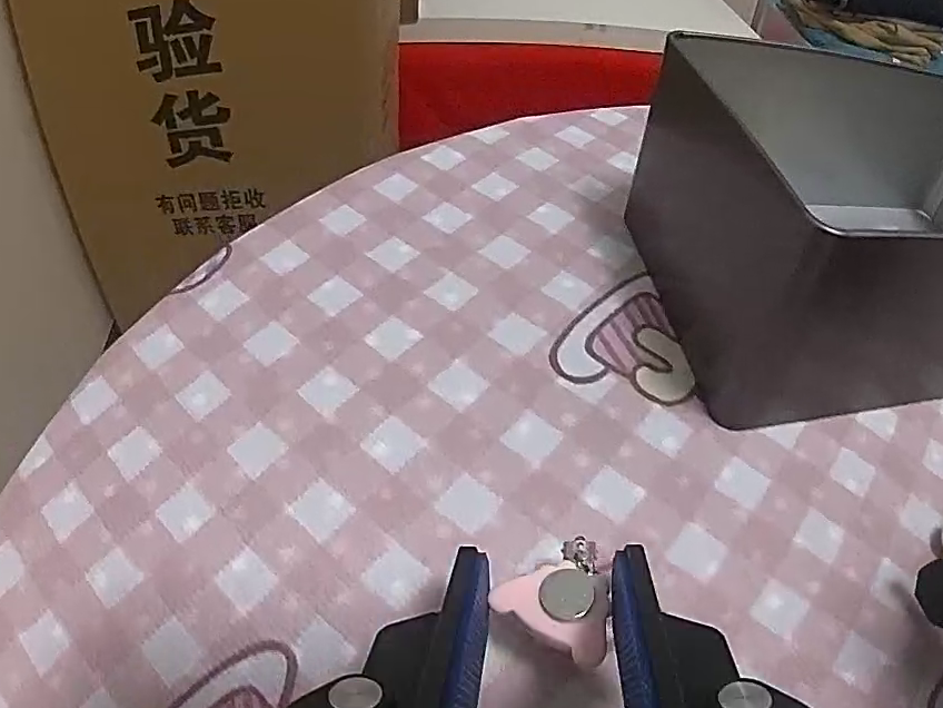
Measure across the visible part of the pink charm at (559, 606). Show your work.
True span: about 1.6 cm
Endpoints: (539, 639), (583, 571)
Apparent span = sqrt((583 - 539)^2 + (639 - 571)^2) = 81 px
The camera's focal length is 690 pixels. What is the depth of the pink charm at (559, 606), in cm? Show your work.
Depth = focal length * true span / apparent span = 690 * 1.6 / 81 = 13.6 cm
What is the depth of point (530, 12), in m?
1.089
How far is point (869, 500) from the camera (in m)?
0.172
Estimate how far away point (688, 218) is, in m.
0.181
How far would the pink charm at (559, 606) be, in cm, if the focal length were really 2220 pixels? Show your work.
Depth = focal length * true span / apparent span = 2220 * 1.6 / 81 = 43.9 cm
